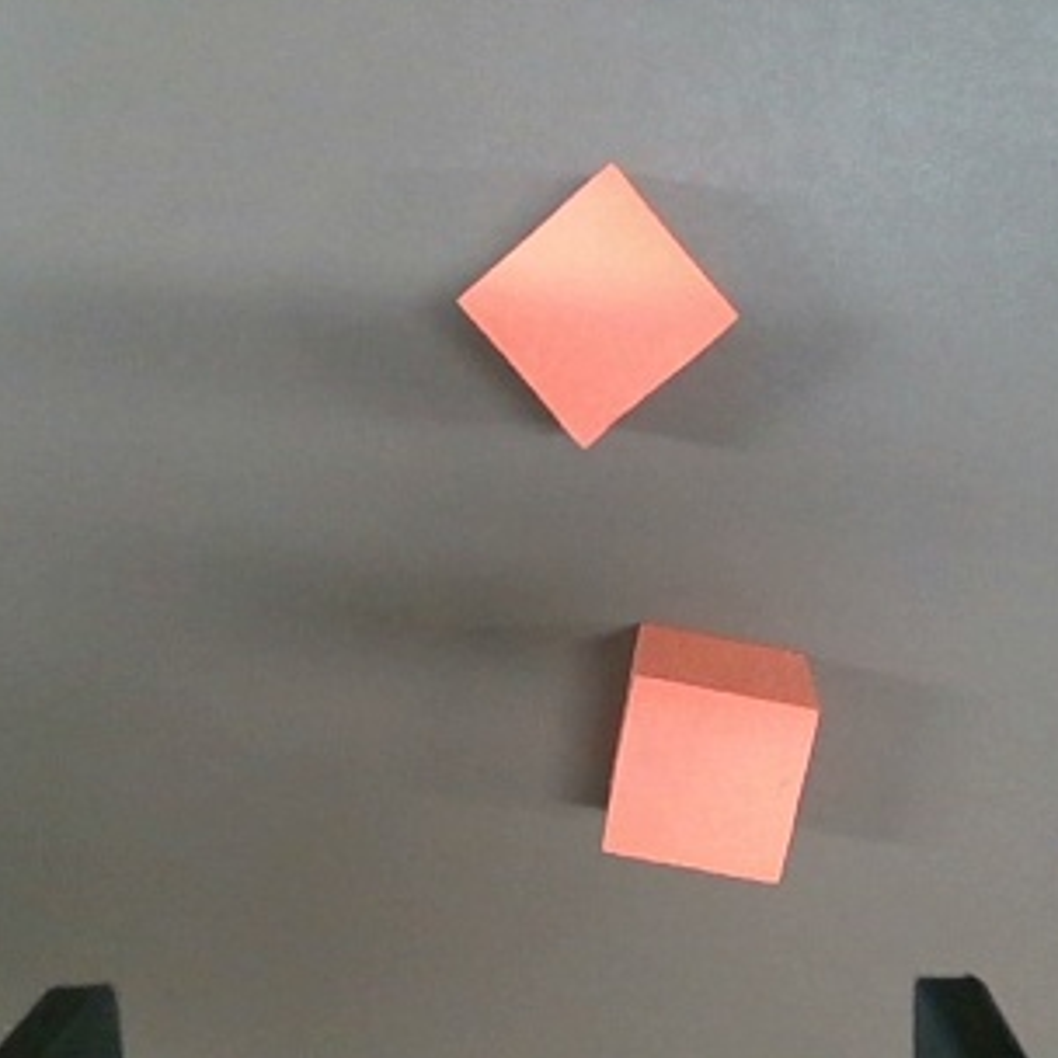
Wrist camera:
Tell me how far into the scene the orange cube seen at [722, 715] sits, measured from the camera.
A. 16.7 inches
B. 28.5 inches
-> A
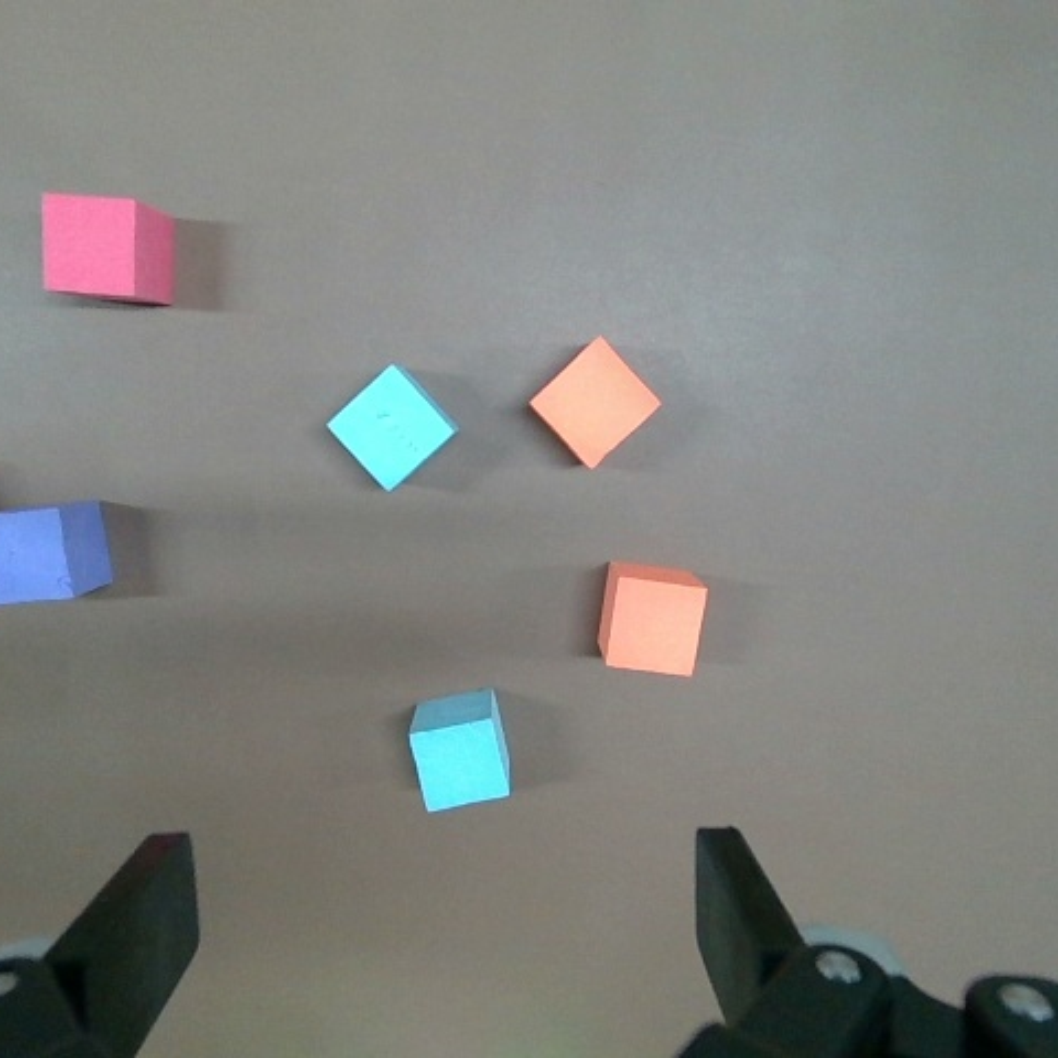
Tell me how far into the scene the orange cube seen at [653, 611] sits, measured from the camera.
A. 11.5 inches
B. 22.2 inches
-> B
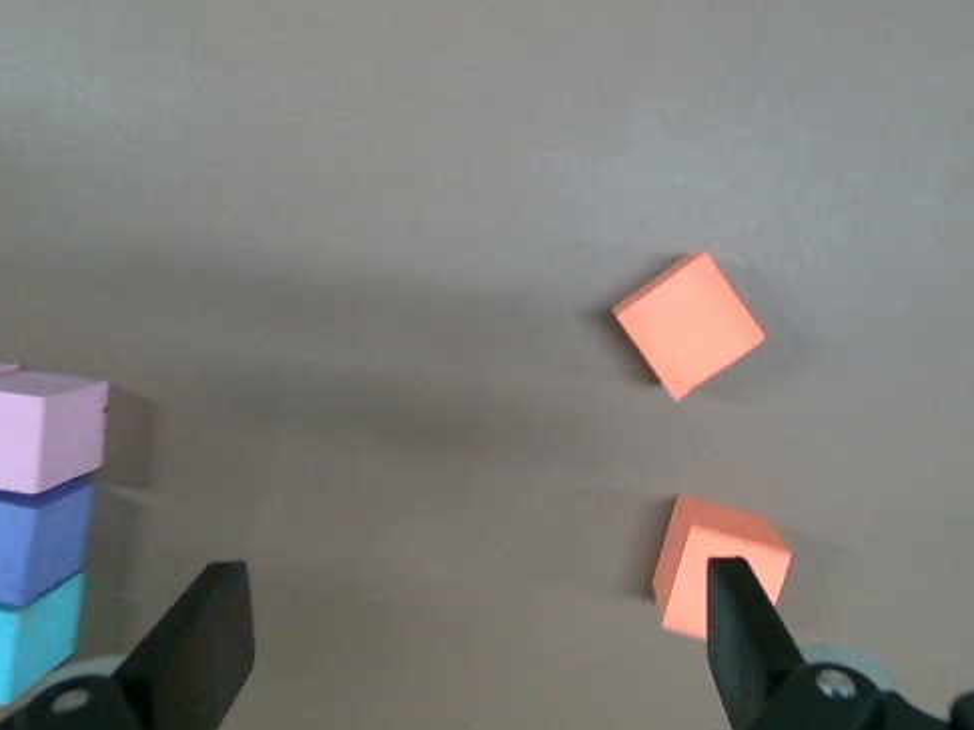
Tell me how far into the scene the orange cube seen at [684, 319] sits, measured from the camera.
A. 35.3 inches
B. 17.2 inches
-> B
